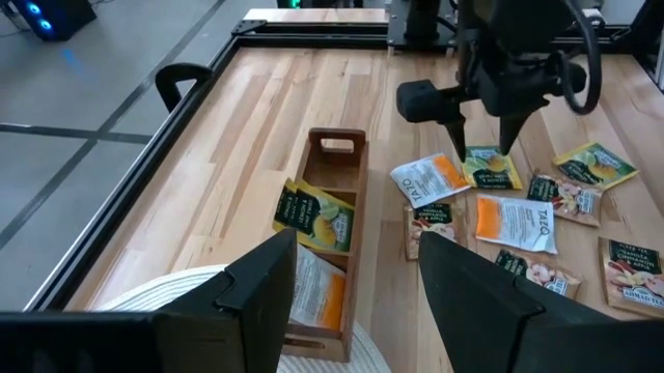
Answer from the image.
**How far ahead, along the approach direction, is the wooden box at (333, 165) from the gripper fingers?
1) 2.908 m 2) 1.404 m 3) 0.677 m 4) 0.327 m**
4)

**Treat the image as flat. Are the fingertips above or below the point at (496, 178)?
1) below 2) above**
1)

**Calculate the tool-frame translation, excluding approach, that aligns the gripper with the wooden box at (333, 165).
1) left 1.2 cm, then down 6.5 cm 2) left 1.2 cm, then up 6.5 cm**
1)

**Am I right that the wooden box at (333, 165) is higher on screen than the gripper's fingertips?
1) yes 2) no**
1)

